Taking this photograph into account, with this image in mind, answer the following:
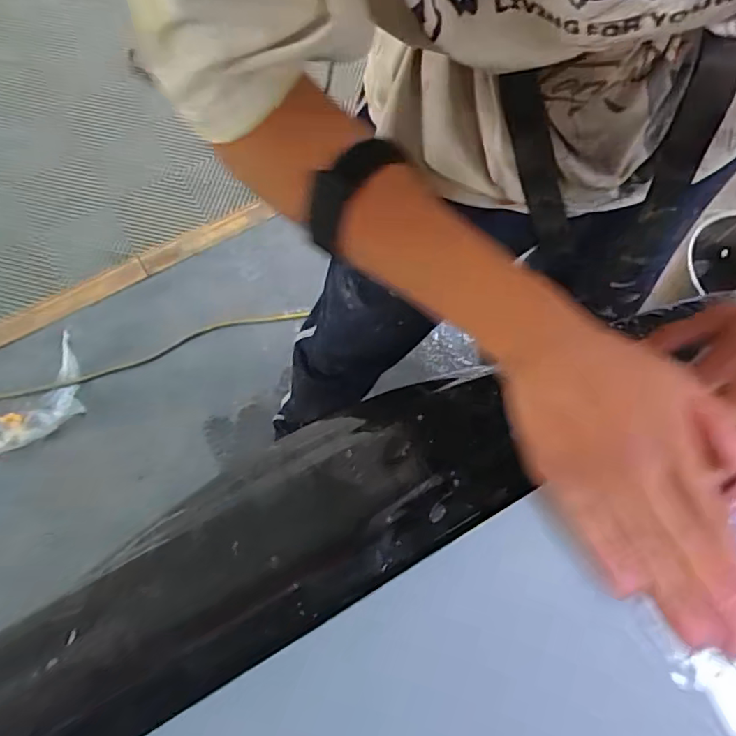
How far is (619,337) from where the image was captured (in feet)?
1.015

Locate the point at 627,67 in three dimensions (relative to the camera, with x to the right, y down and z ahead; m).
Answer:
(0.187, -0.216, 0.388)

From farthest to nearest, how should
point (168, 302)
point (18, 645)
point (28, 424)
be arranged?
point (168, 302) → point (28, 424) → point (18, 645)

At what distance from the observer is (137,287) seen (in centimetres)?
147.7

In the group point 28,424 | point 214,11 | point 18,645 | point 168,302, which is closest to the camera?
point 214,11

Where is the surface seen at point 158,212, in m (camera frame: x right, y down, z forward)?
(-0.509, -0.377, 1.322)

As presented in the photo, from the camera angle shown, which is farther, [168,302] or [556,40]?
[168,302]

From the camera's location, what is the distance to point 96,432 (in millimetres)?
1309

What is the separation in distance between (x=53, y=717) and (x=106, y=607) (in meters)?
0.078

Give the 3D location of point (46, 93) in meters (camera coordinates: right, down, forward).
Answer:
(-0.856, -0.732, 1.449)

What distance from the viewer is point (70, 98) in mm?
1501

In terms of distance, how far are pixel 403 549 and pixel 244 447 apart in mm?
976

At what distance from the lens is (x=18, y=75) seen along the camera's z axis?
143.9 cm

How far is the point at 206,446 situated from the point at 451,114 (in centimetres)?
96.9

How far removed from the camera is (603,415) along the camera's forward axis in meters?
0.298

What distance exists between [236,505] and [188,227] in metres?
1.110

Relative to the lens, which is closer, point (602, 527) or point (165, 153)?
point (602, 527)

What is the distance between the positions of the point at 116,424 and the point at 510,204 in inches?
44.15

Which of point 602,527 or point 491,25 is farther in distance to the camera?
point 491,25

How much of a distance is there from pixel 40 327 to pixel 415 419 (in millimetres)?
1410

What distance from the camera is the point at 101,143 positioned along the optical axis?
4.756 ft

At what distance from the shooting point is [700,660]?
0.262 metres

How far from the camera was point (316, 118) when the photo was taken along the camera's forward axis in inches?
12.84
